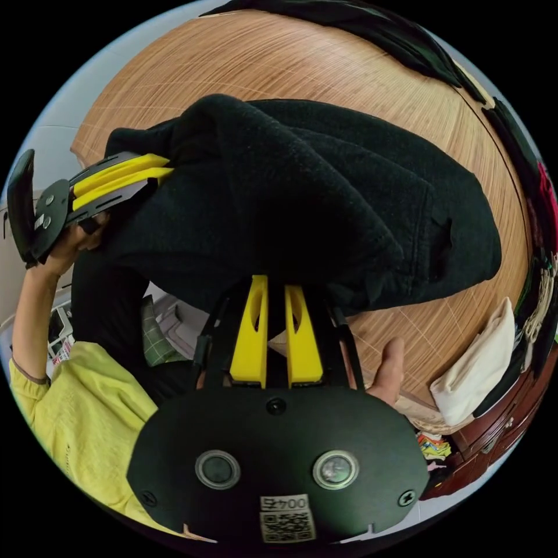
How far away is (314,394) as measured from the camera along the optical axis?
48mm

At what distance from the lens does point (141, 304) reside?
395mm

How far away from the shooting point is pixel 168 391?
10.66 inches

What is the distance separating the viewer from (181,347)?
797mm

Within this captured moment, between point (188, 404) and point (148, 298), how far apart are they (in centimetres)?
56.6

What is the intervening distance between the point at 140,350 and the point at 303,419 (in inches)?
19.79

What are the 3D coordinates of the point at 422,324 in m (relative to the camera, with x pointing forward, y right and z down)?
(0.213, 0.246, 0.071)

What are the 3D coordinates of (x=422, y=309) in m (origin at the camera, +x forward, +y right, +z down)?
(0.208, 0.236, 0.044)

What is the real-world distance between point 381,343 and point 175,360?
0.523m

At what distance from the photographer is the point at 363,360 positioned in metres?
0.236

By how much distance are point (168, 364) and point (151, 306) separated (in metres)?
0.198

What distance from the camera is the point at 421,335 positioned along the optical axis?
0.219m

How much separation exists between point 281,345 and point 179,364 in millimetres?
335

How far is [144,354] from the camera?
0.345 meters

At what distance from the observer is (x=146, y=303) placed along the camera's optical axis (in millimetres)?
417

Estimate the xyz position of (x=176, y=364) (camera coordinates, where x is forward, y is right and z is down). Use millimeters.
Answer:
(365, -290, 227)

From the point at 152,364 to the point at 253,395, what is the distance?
517 millimetres

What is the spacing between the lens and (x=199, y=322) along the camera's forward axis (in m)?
0.915
